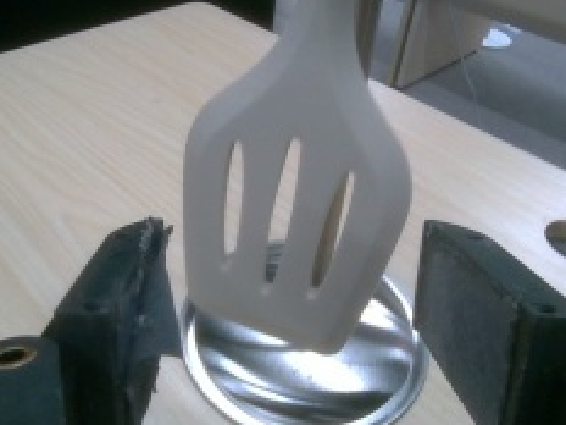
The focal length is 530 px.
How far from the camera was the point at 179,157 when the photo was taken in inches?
17.55

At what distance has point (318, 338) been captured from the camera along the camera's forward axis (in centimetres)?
18.8

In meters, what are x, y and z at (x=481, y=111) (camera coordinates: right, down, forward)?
(0.747, -0.382, 2.071)

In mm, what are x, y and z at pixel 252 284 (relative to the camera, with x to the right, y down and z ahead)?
(-11, 25, 186)

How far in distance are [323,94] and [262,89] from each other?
17 mm

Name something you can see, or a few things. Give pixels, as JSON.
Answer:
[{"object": "blade", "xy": [293, 196]}]

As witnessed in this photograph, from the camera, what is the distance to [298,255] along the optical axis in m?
0.176

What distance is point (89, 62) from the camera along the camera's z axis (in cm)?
55.7

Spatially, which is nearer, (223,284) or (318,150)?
(318,150)

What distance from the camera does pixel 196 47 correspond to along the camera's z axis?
23.66 inches

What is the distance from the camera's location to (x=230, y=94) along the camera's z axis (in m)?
0.156

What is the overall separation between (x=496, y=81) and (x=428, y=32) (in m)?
0.425

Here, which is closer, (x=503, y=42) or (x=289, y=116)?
(x=289, y=116)

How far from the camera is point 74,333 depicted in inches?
2.68

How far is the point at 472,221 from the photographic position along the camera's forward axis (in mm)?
425

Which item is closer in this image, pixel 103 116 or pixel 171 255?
pixel 171 255

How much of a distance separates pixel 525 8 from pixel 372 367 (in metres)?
1.705

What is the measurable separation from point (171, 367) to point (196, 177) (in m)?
0.168
